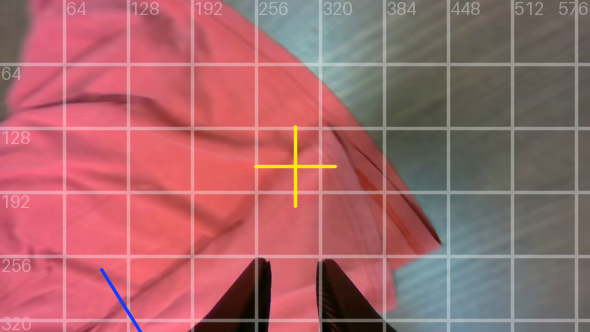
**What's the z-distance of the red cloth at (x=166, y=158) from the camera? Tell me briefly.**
Looks like 25.2 centimeters.

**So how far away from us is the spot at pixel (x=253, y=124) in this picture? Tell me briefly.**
About 23.2 centimeters.

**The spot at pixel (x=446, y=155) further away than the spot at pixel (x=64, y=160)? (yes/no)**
No.

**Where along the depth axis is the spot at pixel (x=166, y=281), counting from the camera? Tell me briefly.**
Roughly 28.9 centimeters.

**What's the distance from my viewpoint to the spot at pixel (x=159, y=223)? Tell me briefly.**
It's about 27.2 centimeters away.

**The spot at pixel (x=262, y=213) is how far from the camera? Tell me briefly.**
The depth is 25.1 centimeters.

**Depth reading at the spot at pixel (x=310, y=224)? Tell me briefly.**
Estimated at 24.6 centimeters.

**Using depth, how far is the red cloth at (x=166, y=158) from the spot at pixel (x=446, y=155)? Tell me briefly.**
Around 22.0 centimeters.

